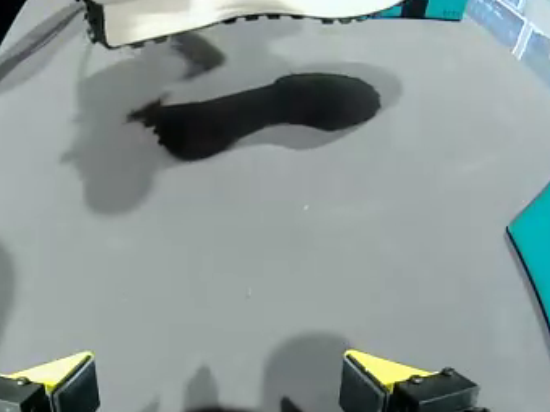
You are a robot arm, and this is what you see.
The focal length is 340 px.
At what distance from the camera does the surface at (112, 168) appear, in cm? That's 31.0 cm.
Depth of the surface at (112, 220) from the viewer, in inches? 11.0 in.
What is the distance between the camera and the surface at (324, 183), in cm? The surface at (324, 183) sits about 30.8 cm away.
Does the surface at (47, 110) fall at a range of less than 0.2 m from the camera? no
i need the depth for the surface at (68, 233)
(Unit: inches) Around 10.6 in.
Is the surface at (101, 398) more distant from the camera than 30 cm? no
